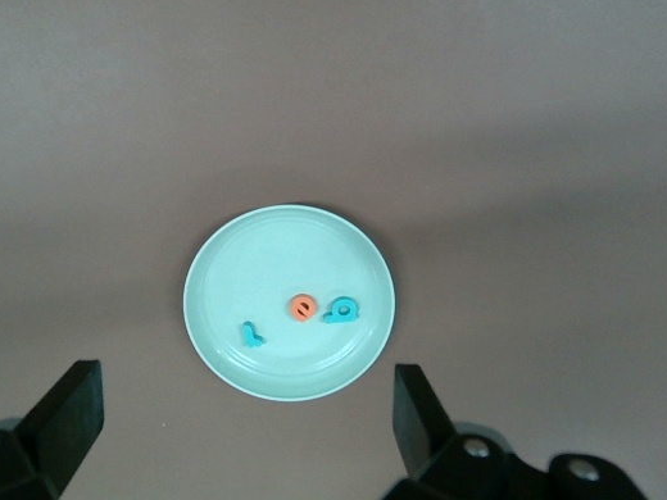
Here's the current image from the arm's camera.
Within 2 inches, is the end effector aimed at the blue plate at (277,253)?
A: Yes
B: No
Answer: A: Yes
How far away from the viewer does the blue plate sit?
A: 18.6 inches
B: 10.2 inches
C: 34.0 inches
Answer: A: 18.6 inches
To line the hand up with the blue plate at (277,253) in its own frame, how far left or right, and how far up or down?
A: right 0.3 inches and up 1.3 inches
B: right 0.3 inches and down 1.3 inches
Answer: B: right 0.3 inches and down 1.3 inches
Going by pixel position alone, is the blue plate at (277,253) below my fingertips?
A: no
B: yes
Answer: A: no
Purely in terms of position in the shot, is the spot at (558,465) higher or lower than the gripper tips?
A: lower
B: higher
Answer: A: lower
